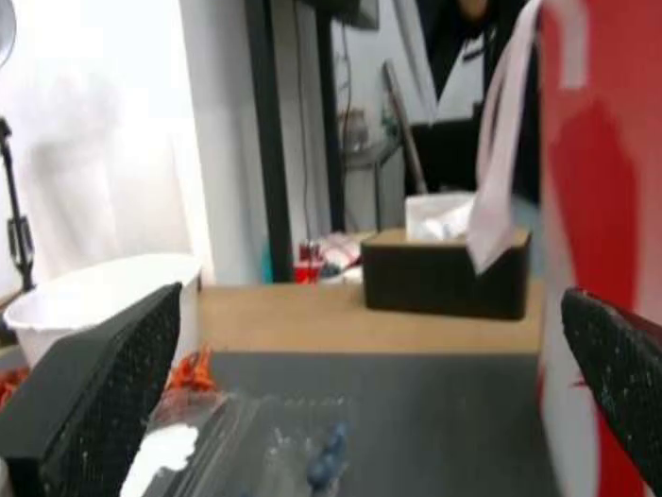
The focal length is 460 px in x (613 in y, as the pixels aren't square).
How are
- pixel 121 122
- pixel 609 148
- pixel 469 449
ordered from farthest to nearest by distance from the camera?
pixel 121 122
pixel 469 449
pixel 609 148

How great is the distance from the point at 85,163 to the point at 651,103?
0.97m

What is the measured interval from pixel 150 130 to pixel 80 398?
0.86m

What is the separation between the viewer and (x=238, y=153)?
99.6 centimetres

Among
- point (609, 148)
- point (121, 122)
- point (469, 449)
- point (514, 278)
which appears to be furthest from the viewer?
point (121, 122)

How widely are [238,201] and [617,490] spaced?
0.88 metres

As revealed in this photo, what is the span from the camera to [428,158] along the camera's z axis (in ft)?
9.29

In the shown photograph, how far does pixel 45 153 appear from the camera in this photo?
0.94m

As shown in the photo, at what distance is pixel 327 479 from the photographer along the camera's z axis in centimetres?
37.3

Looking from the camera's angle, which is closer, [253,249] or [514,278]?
[514,278]

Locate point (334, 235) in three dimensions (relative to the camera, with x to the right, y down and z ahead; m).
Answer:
(0.011, -0.027, 1.491)

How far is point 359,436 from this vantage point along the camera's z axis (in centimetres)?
42.6

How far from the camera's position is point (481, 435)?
0.41 meters

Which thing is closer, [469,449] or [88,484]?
[88,484]

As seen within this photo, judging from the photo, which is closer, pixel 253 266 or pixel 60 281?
pixel 60 281

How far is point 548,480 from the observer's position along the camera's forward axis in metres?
0.35

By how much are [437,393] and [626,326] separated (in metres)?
0.39

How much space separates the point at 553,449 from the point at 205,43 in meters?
0.79

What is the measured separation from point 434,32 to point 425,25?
0.090ft

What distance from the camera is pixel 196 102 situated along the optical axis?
851 mm

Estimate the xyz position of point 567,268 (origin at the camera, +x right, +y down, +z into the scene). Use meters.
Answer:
(0.122, 0.008, 0.235)

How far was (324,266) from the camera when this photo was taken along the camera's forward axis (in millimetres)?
1260

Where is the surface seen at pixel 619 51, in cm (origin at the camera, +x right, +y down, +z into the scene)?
(10.2, -5.2, 16.3)
